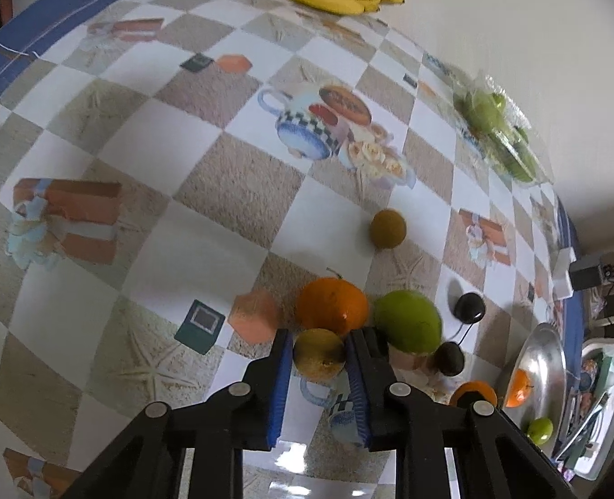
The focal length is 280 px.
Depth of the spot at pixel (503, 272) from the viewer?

256 mm, roughly.

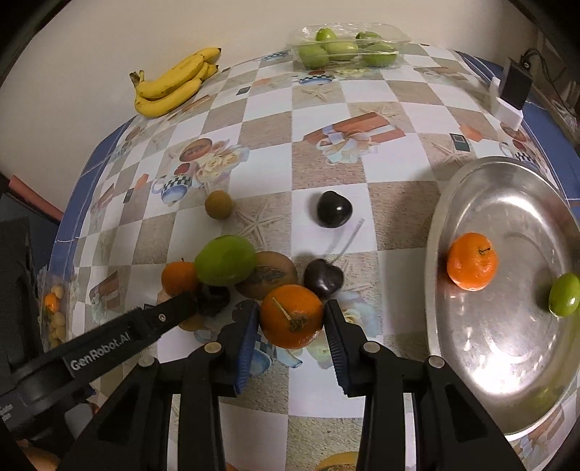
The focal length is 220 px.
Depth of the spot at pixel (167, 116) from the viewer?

341 mm, roughly.

